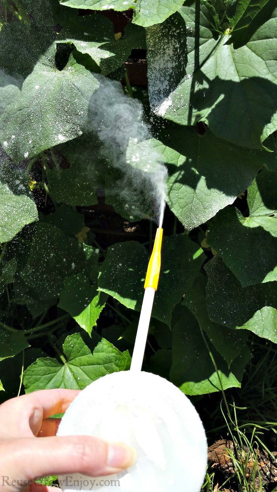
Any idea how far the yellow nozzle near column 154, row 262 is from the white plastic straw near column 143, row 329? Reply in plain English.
distance from the yellow nozzle near column 154, row 262 to the white plastic straw near column 143, row 329 is roughly 5.6cm
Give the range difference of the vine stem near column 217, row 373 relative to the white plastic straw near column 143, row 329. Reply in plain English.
The depth of the vine stem near column 217, row 373 minus the depth of the white plastic straw near column 143, row 329 comes out to 16.4cm.
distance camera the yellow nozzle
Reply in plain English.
The yellow nozzle has a depth from the camera of 42.8cm.
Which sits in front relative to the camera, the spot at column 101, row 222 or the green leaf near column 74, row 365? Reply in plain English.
Between the green leaf near column 74, row 365 and the spot at column 101, row 222, the nearer to the camera turns out to be the green leaf near column 74, row 365.
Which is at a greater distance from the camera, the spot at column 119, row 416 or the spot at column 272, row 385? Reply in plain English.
Given the spot at column 119, row 416 and the spot at column 272, row 385, the farther one from the lens is the spot at column 272, row 385.
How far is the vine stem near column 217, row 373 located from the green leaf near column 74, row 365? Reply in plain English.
The distance of the vine stem near column 217, row 373 from the green leaf near column 74, row 365 is about 16.6cm.
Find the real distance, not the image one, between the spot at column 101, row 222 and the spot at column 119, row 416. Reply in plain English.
The 3D distance between the spot at column 101, row 222 and the spot at column 119, row 416 comes to 38.4cm.
